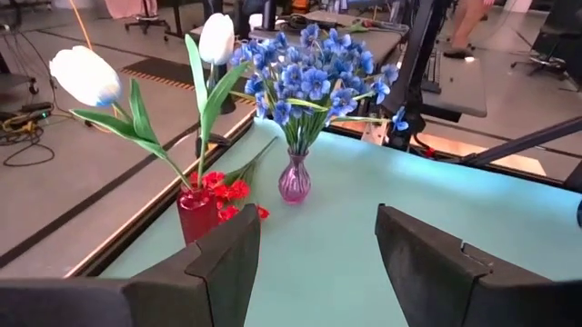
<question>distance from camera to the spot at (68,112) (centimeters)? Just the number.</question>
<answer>240.2</answer>
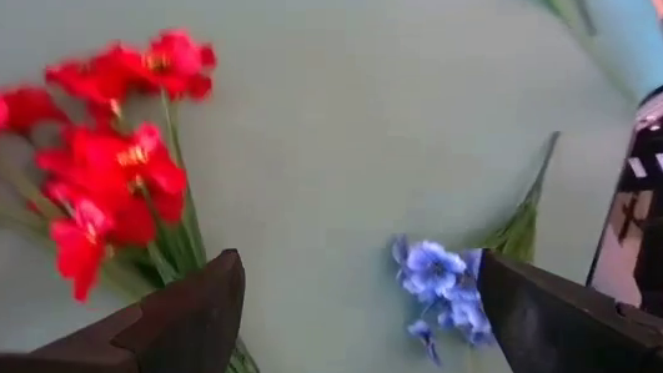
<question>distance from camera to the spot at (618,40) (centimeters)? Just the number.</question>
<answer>52.9</answer>
